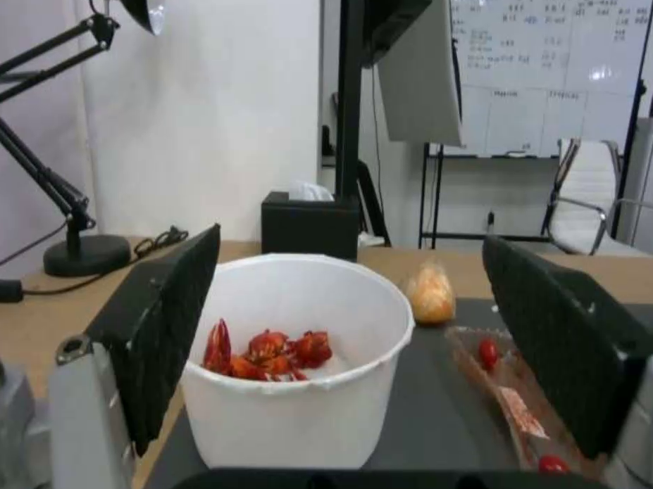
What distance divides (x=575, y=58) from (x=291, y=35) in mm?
2944

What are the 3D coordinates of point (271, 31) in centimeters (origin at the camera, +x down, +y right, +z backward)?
(-34.5, -11.8, -73.5)

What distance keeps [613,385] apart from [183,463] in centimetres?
31.1

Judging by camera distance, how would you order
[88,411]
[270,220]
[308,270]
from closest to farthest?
[88,411] < [308,270] < [270,220]

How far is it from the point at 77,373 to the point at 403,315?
0.290m

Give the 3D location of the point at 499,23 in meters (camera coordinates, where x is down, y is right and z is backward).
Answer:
(-1.281, 1.338, -2.633)

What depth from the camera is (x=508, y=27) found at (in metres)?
2.640

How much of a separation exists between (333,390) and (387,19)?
2.444 feet

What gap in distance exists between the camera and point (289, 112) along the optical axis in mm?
771

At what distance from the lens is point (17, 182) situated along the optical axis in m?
0.765

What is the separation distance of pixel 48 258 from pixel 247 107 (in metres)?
0.442

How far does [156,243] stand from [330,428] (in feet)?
2.051

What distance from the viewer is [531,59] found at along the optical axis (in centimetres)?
269.6

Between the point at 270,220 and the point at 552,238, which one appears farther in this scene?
the point at 552,238

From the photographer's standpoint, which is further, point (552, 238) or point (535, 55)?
point (535, 55)

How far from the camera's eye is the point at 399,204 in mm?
3091

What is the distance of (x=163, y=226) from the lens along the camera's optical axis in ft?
2.717

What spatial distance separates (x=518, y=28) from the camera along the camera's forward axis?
8.679 feet

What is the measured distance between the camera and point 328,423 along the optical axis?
0.245m

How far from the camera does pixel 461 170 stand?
302.3 cm

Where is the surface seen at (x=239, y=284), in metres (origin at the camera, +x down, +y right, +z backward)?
(0.035, -0.102, -0.402)

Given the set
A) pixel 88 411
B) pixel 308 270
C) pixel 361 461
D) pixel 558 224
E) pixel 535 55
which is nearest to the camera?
pixel 88 411

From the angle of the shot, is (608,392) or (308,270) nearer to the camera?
(608,392)
